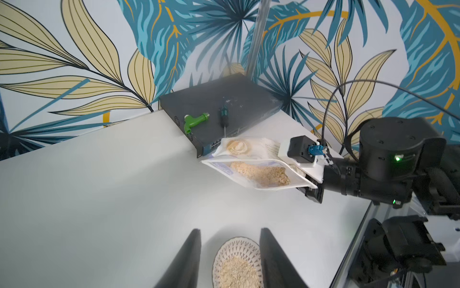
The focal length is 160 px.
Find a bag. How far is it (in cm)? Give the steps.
Pixel: (245, 158)
Endpoints: (253, 187), (257, 137)
Size in the image = √((257 - 253)² + (187 - 137)²) = 50 px
Physical size ≈ 9.0 cm
Distance = focal length × physical size / size in the image = 160 × 9.0 / 50 = 28.8 cm
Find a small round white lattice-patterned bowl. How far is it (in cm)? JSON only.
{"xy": [241, 247], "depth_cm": 34.9}
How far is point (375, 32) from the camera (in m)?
0.479
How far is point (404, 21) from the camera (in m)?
0.432
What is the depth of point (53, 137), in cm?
47.4
